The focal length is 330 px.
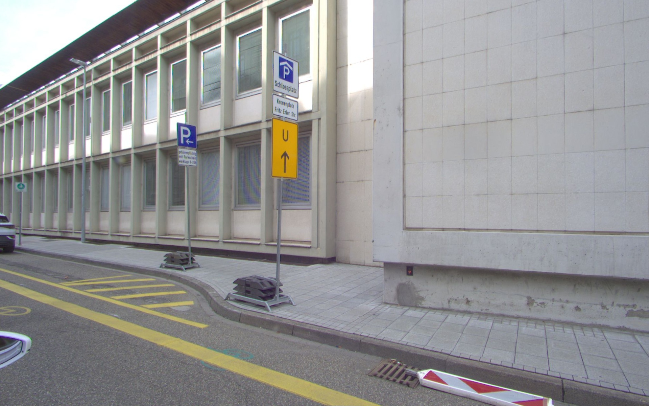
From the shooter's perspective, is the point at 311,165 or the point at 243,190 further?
the point at 243,190

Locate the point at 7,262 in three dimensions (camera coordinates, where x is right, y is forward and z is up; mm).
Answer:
(-9967, 10427, -1614)

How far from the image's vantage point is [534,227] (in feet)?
14.8

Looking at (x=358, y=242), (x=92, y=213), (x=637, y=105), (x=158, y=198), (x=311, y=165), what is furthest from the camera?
(x=92, y=213)

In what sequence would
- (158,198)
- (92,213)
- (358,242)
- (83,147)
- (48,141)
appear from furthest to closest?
1. (48,141)
2. (83,147)
3. (92,213)
4. (158,198)
5. (358,242)

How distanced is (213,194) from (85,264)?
4.50 meters

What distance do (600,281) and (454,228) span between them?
1.84 metres

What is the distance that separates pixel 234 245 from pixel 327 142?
183 inches

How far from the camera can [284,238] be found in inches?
407

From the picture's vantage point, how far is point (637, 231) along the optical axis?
13.1ft

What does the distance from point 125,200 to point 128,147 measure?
2414mm

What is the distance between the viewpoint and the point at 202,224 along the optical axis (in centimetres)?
1248

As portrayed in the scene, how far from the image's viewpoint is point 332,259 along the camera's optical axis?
9.54 meters

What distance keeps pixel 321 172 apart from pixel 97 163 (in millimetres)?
13795

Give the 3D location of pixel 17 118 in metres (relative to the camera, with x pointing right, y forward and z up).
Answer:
(-21.48, 23.18, 6.07)

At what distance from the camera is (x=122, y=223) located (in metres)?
15.6

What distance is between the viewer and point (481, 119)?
15.8ft

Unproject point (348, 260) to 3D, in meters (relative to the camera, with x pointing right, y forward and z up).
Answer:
(0.66, 9.30, -1.38)

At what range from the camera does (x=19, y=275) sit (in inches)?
322

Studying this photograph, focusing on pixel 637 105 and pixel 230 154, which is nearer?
pixel 637 105

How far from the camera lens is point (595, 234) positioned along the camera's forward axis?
4.19 meters

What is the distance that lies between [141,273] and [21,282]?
2433 mm

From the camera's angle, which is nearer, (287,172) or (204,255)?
(287,172)
